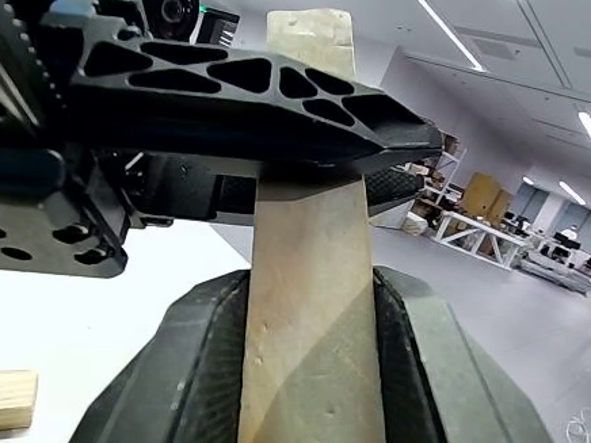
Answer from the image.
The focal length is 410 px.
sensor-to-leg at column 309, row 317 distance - 8.8 centimetres
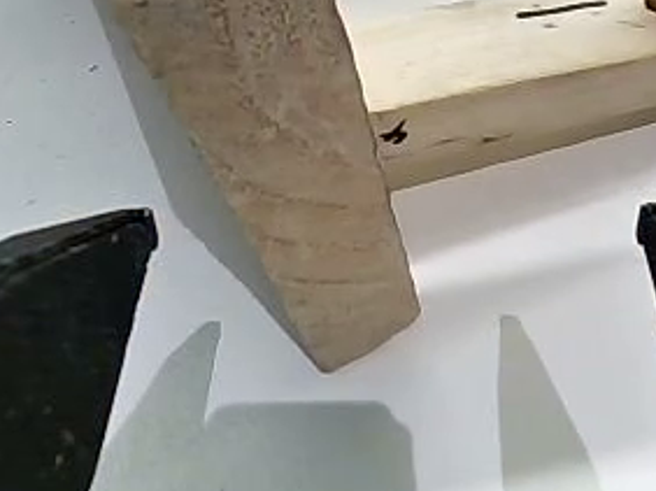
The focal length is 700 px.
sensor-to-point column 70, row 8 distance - 25.5 centimetres
